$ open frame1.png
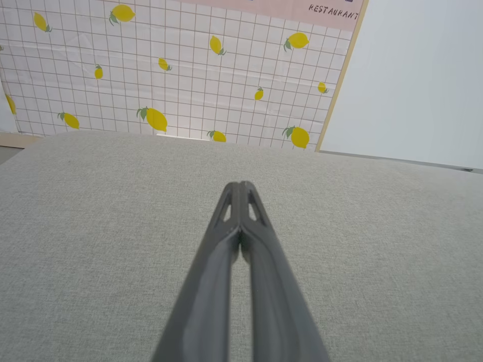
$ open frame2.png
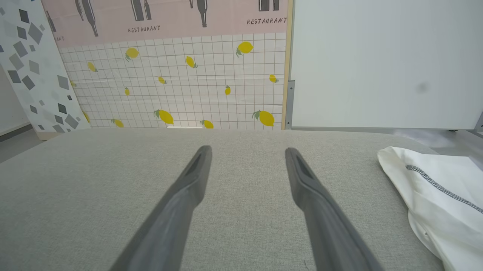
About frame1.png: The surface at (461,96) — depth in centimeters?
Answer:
116 cm
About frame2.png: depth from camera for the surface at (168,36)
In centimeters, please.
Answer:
89 cm
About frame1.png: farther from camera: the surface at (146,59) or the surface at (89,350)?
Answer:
the surface at (146,59)
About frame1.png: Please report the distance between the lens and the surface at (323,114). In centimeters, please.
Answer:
99 cm
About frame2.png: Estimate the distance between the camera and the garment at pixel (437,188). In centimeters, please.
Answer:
24 cm
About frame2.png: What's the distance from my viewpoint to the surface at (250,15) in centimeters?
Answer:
81 cm
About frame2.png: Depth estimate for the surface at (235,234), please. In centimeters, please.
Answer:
23 cm
